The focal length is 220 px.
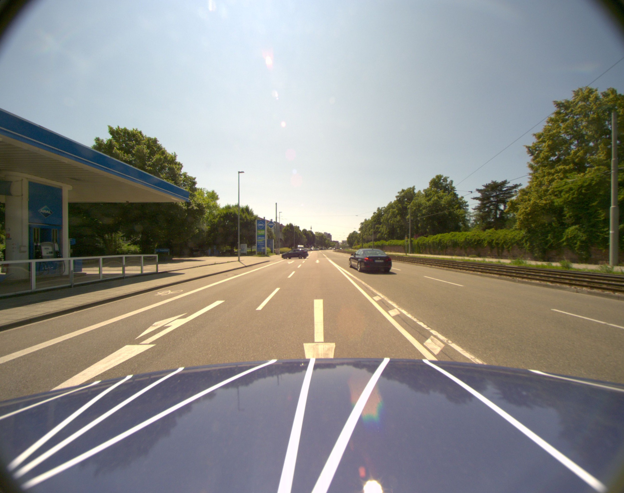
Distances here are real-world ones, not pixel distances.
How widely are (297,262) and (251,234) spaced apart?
23038 millimetres

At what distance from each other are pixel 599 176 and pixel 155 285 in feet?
98.3

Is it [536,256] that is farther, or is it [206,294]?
[536,256]

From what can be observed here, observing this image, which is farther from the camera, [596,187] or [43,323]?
[596,187]

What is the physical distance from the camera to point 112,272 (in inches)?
586

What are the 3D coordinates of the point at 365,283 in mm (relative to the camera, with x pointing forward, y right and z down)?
(9202, 2188, 1468)

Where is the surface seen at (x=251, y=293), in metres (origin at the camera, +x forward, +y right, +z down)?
(8.37, -2.36, 1.70)

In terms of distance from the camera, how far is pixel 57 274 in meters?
10.7

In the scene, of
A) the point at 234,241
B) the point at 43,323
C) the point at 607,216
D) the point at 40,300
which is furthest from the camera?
the point at 234,241

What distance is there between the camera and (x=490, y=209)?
50835 mm

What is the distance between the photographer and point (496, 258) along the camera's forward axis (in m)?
22.9

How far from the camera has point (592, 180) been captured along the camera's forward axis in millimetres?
16506

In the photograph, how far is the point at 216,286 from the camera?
10049mm

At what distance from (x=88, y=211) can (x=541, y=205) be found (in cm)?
4534

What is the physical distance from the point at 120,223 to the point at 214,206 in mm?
25377

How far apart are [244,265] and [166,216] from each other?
13318 mm

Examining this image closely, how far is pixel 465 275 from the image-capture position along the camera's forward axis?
11970 mm

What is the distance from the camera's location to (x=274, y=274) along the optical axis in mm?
14357

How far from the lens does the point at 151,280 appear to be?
10.8 metres

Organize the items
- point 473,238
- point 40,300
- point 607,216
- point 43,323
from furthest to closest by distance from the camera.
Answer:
point 473,238, point 607,216, point 40,300, point 43,323

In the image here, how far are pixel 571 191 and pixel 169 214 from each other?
3900cm

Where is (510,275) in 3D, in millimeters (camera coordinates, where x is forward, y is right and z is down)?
(11392, 10278, 1382)

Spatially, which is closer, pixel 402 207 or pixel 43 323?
pixel 43 323
